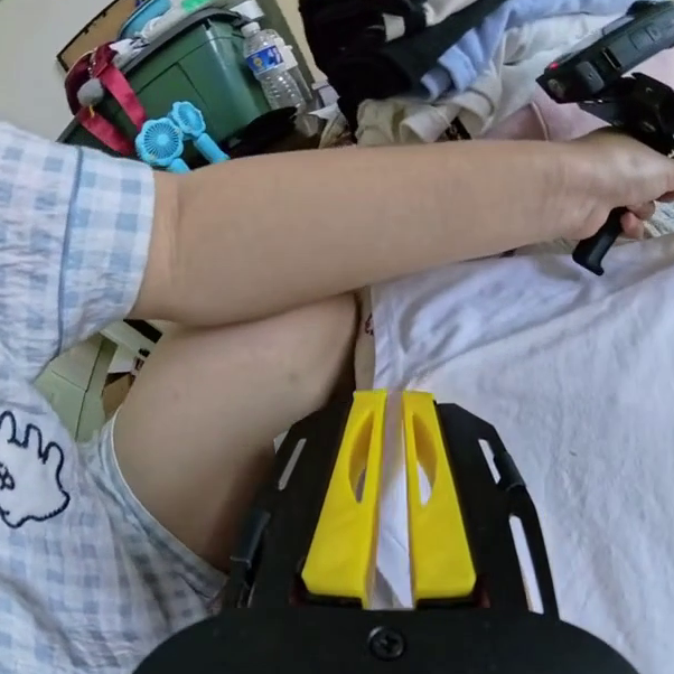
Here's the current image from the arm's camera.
Say the depth of pixel column 336, row 667.
1.3 inches.
What distance separates pixel column 236, row 635 from the camera?
1.5 inches.
Say the depth of pixel column 497, row 642.
1.2 inches.
Give me the depth of pixel column 464, row 654.
1.2 inches.
